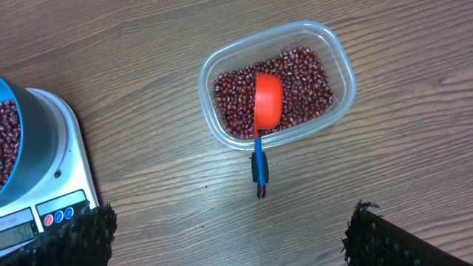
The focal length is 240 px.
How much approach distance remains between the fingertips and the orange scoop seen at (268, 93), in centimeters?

around 17.2 centimeters

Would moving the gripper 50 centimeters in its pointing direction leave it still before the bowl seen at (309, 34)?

nope

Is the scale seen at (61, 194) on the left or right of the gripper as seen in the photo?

left

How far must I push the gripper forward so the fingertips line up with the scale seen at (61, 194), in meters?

around 0.171 meters

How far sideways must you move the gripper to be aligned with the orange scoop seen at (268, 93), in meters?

right by 0.034 meters

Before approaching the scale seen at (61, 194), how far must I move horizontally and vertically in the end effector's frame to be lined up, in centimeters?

left by 22.3 centimeters / down by 13.0 centimeters

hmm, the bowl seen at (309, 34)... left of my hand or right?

right

